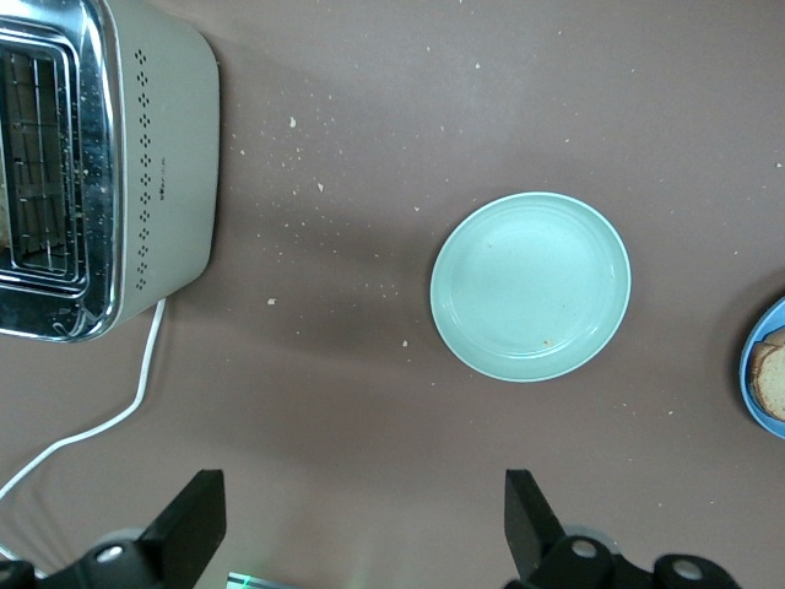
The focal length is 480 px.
Question: With pixel columns counted from the left edge, is the centre column minus the toaster @ [111, 80]'s column negative or positive?
Answer: Positive

Question: Which side of the toaster @ [111, 80] is its far side from the gripper, left or right, as the camera sees it?
Answer: Left

